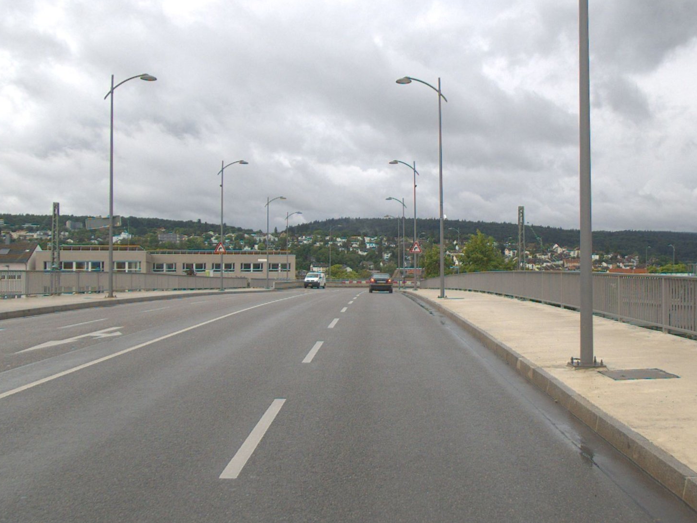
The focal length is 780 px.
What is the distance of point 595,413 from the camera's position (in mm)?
7428

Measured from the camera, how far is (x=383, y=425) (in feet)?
24.7

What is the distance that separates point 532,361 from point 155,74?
25.0 metres

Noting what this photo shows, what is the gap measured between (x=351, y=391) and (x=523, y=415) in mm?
2299

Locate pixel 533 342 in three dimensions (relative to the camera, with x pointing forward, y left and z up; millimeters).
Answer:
(13147, -3169, -1319)

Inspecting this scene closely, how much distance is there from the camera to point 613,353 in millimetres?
11324

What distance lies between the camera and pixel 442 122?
3167 centimetres

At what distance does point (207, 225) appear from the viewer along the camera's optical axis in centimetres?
5411

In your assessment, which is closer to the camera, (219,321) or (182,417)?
(182,417)

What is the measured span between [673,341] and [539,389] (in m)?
4.33

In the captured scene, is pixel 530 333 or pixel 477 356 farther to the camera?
pixel 530 333

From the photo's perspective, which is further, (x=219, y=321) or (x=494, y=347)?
(x=219, y=321)

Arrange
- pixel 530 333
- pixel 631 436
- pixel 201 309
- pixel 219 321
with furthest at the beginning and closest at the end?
pixel 201 309, pixel 219 321, pixel 530 333, pixel 631 436

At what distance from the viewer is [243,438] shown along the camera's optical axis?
7.03m

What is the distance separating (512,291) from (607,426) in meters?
22.4

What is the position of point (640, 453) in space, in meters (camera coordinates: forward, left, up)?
(5.91, -2.26, -1.42)

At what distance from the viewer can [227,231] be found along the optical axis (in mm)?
54601

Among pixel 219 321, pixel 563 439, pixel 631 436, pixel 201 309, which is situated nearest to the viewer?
pixel 631 436

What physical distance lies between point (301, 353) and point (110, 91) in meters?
22.5

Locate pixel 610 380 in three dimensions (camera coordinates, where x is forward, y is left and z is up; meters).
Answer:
(9.23, -3.16, -1.37)

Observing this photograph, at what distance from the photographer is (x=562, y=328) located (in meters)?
15.1

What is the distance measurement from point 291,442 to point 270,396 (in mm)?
2068

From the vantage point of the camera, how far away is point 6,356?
12.6 m
